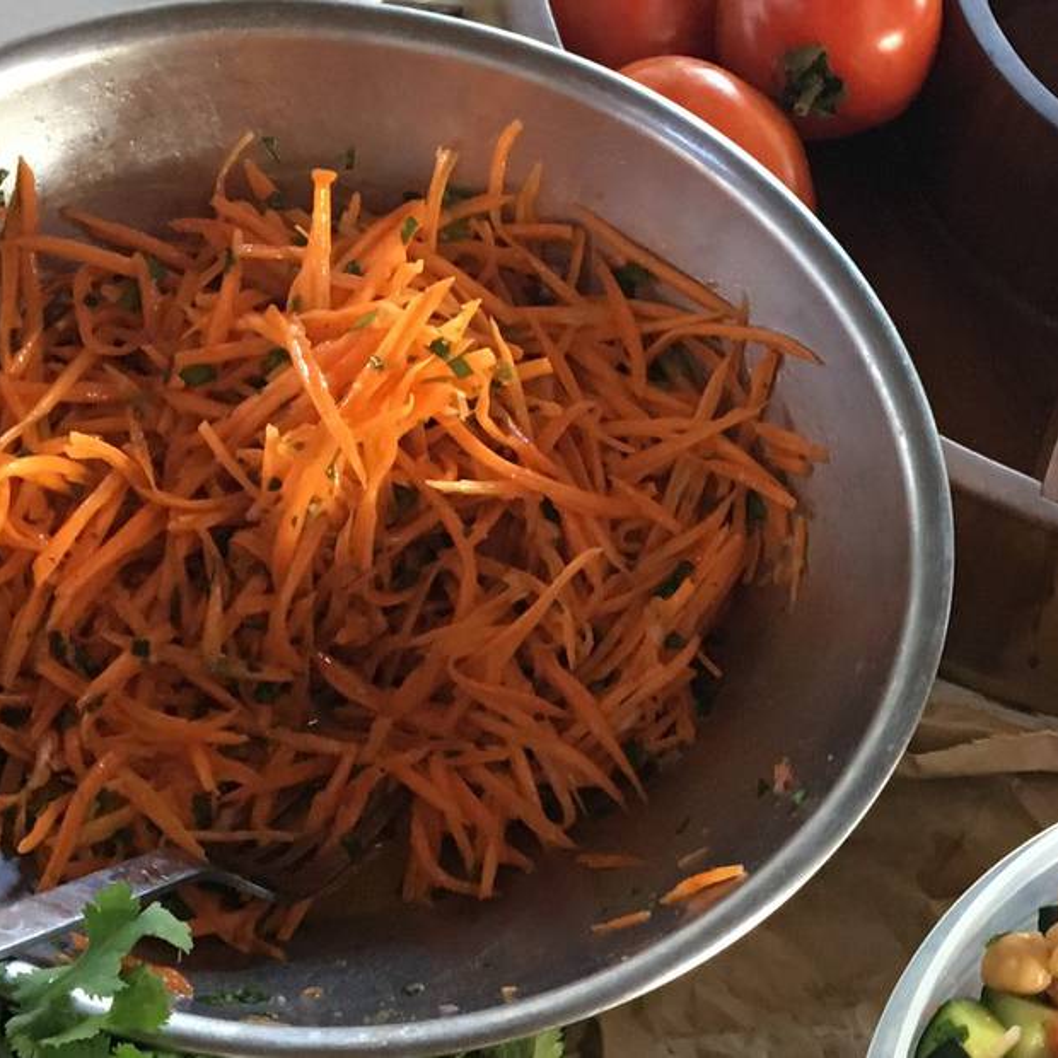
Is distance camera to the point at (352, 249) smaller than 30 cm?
no
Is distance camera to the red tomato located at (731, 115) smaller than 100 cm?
yes
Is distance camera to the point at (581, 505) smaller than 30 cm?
no
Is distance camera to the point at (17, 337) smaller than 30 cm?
no
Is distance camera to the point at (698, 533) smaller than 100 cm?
yes
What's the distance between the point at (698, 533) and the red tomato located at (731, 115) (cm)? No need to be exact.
13 cm
